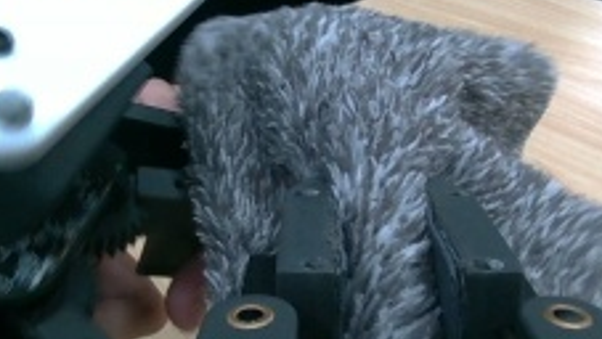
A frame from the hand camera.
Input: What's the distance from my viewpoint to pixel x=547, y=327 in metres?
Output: Somewhere near 0.067 m.
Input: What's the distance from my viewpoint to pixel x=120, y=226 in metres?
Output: Somewhere near 0.148 m.
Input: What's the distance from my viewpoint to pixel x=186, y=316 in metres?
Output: Somewhere near 0.171 m.
